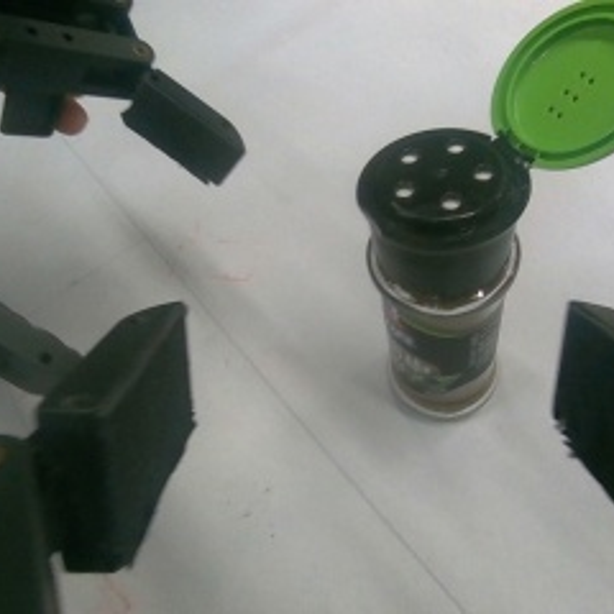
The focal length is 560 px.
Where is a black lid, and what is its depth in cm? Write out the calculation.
Location: (443, 185)
Edge pixels: (410, 289), (463, 131)
Size in the image = √((463 − 410)² + (289 − 131)²) = 167 px
Real size ≈ 4.1 cm
Depth = focal length × real size ÷ size in the image = 560 × 4.1 ÷ 167 = 13.7 cm
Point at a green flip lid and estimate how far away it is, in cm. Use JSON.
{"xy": [582, 83], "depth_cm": 13.1}
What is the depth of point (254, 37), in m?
0.375
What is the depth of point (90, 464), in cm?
6.6
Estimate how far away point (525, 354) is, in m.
0.216
